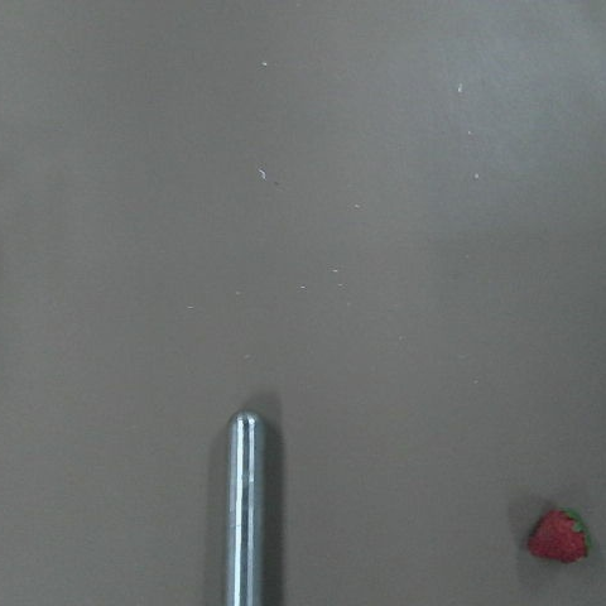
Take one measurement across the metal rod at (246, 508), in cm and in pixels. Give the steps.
Physical size: about 2.1 cm
Edges: (227, 508), (263, 509)
Size in the image = sqrt((263 - 227)^2 + (509 - 508)^2) = 36 px
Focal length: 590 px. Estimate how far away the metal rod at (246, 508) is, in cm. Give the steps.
Depth = focal length * physical size / size in the image = 590 * 2.1 / 36 = 34.4 cm
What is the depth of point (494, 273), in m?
0.41
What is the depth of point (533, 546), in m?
0.37
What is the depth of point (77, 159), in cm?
38.7
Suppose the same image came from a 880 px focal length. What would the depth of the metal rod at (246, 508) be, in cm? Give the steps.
Depth = focal length * physical size / size in the image = 880 * 2.1 / 36 = 51.3 cm
